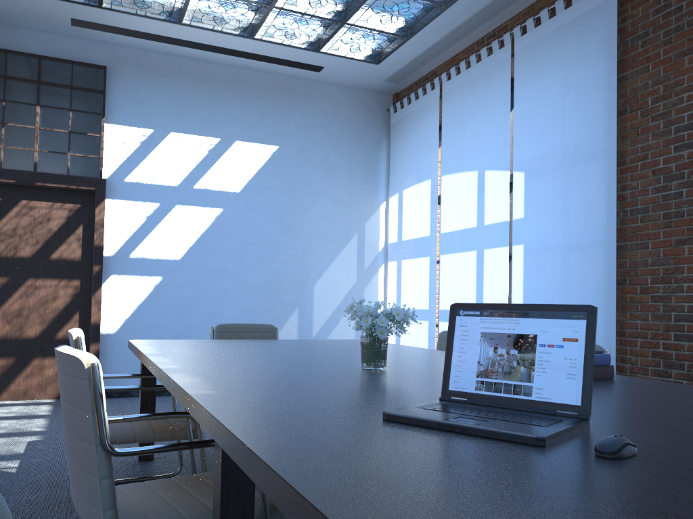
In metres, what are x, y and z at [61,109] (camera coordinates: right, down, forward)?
(-3.10, -1.89, 6.52)

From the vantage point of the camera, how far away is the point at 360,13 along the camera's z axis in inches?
237

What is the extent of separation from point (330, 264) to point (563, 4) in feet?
13.1

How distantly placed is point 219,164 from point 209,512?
5831mm

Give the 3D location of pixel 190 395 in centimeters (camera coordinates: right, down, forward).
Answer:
(-44, 32, 171)

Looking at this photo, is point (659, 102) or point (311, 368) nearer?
point (311, 368)

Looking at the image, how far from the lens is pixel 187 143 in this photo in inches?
279

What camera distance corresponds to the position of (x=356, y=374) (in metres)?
2.34

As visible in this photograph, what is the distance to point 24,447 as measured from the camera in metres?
4.35

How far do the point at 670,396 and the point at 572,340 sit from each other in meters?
0.74

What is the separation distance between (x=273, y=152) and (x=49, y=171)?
2.55 metres

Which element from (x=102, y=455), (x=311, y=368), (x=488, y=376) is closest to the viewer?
(x=488, y=376)

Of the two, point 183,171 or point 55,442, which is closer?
point 55,442

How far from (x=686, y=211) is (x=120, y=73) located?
5913 mm

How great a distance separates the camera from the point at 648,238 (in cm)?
439

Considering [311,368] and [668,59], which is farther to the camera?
[668,59]

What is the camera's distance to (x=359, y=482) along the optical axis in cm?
90

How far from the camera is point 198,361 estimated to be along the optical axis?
2.71 m

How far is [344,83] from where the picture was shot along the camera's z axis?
7847 mm

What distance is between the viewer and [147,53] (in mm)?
6945

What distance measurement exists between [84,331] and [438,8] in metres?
5.05

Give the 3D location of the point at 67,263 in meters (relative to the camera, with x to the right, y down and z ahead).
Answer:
(-3.07, -0.21, 6.59)

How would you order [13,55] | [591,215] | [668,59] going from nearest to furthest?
[668,59] < [591,215] < [13,55]
